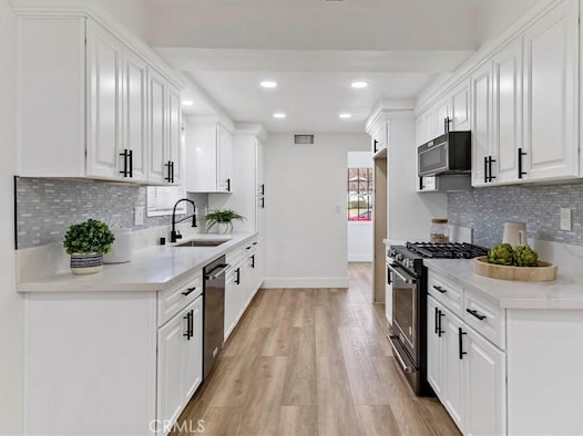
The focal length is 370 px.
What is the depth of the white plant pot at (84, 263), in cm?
193.8
